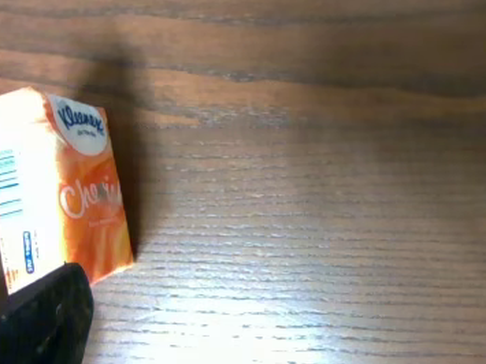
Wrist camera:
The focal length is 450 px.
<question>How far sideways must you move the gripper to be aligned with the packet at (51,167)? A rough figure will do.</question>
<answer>For the packet at (51,167): 9 centimeters left.</answer>
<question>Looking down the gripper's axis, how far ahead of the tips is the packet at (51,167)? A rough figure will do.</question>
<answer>About 6 centimeters along the axis.</answer>
